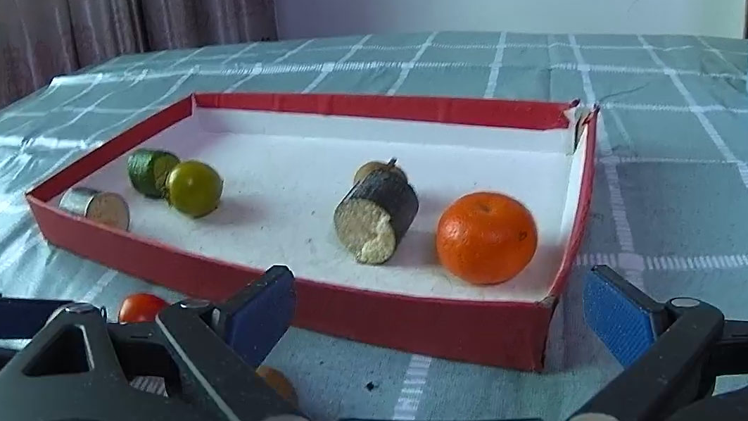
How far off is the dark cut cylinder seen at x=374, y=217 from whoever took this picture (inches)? 9.5 in
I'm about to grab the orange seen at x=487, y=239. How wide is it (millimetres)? 45 mm
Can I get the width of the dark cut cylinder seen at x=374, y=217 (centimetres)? 4.5 cm
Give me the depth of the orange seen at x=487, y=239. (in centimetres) 21.8 cm
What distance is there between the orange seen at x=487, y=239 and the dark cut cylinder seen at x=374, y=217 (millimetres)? 56 mm
